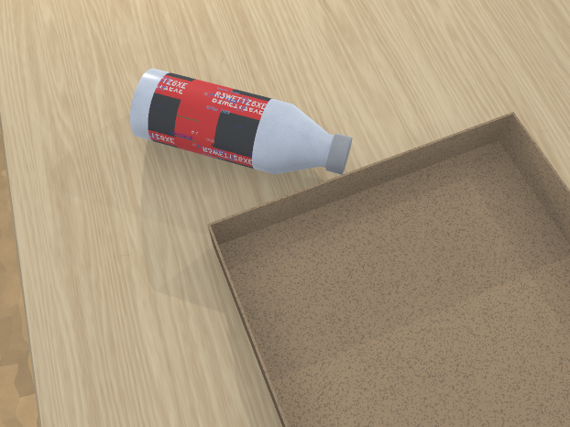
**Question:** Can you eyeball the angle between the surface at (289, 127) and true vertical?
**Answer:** 63°

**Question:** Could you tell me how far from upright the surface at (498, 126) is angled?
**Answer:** 0°

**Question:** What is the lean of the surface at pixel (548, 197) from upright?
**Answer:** 0°

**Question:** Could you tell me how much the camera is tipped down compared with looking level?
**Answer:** 64°

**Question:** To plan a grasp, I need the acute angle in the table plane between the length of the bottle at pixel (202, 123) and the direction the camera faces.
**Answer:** 72°

